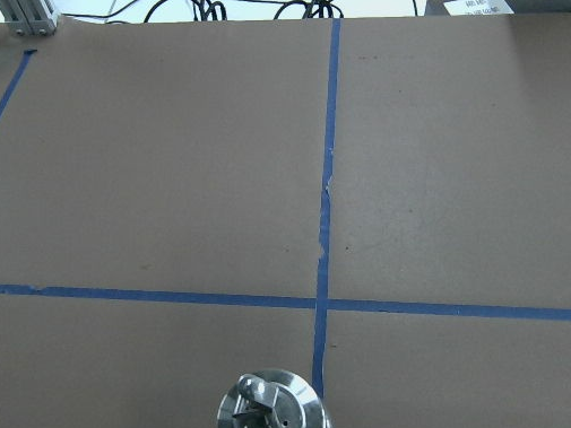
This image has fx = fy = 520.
<question>I'd like to know the distance between point (x=18, y=249) and point (x=95, y=203). Measure in cm. No need to be exact.</question>
<answer>9</answer>
<question>which is nearer, point (x=247, y=415) or point (x=18, y=249)</question>
<answer>point (x=247, y=415)</answer>
<question>distance point (x=407, y=136) and point (x=247, y=415)
Measure in cm. No need to be exact.</question>
<answer>40</answer>
<question>So how far away from us is point (x=407, y=136) in this picture (cm)? No need to be exact.</question>
<answer>56</answer>
<question>How far apart are point (x=107, y=413) and point (x=239, y=87) in real space, point to point (cm)? No need to be exact.</question>
<answer>38</answer>
<question>Given point (x=107, y=413) and point (x=460, y=84), return the one closer to the camera.</question>
<answer>point (x=107, y=413)</answer>
